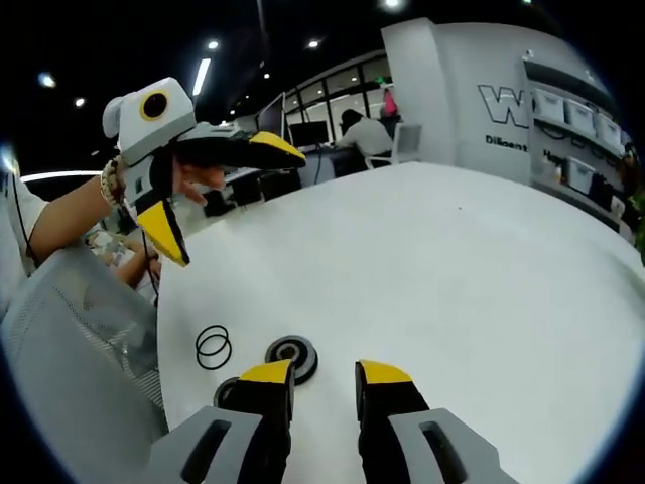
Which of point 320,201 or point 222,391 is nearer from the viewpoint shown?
point 222,391

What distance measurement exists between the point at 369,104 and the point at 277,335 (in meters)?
3.649

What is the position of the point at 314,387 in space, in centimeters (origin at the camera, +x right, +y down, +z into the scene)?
(-0.8, 10.5, 14.7)

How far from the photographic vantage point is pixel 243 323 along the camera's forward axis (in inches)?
8.54

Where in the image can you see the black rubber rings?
(211, 345)

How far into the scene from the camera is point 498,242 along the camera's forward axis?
274 mm

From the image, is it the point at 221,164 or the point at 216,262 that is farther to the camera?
the point at 216,262

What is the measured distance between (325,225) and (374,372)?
0.339 metres

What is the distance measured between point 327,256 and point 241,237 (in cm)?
21.3

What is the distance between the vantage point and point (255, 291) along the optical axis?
26.3 centimetres

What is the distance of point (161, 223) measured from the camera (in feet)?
0.367

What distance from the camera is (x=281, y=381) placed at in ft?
0.261

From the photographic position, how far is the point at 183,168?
168mm

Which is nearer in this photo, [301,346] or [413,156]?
[301,346]

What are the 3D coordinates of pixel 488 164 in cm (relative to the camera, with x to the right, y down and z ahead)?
(89.6, -50.0, 84.1)

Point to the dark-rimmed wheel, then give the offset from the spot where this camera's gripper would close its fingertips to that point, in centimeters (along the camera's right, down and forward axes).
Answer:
(291,355), offset (-3.1, 1.8, 3.1)

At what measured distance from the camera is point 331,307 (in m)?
0.224

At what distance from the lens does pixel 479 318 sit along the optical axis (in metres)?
0.171

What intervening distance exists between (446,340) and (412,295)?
6.7 centimetres
